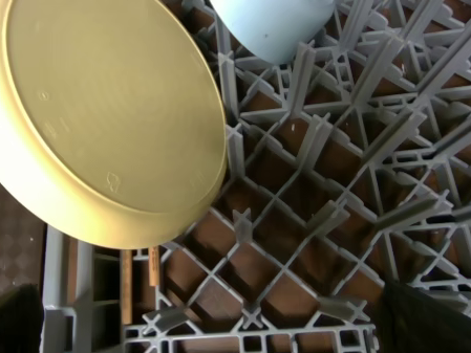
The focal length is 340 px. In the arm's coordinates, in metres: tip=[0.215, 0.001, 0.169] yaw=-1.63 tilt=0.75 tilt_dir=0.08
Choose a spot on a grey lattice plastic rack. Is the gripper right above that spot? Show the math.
Grey lattice plastic rack: pixel (441, 139)
Where the gripper would land: (234, 303)
Error right in the image ≈ 0.165 m
Error up in the image ≈ 0.123 m
Image right, in the arm's axes = (cos(yaw), sin(yaw)) = (cos(-1.63), sin(-1.63)) = (-0.059, -0.998)
Image up, in the arm's axes = (-sin(yaw), cos(yaw)) = (0.998, -0.059)
Move = error right * image right + error up * image up = 0.165 * (-0.059, -0.998) + 0.123 * (0.998, -0.059) = (0.113, -0.172) m
Goal = tip + move = (0.215, 0.001) + (0.113, -0.172) = (0.328, -0.171) m
Length of the move = sqrt(0.113^2 + (-0.172)^2) = 0.206 m
Lined up (within 0.02 m)? 0.206 >= 0.02, so no
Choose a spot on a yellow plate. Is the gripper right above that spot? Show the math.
Yellow plate: pixel (84, 88)
Where the gripper would land: (234, 303)
Error right in the image ≈ -0.066 m
Error up in the image ≈ 0.104 m
Image right, in the arm's axes = (cos(yaw), sin(yaw)) = (cos(-1.63), sin(-1.63)) = (-0.059, -0.998)
Image up, in the arm's axes = (-sin(yaw), cos(yaw)) = (0.998, -0.059)
Move = error right * image right + error up * image up = -0.066 * (-0.059, -0.998) + 0.104 * (0.998, -0.059) = (0.108, 0.060) m
Goal = tip + move = (0.215, 0.001) + (0.108, 0.060) = (0.323, 0.061) m
Length of the move = sqrt(0.108^2 + 0.060^2) = 0.124 m
Lined up (within 0.02 m)? 0.124 >= 0.02, so no
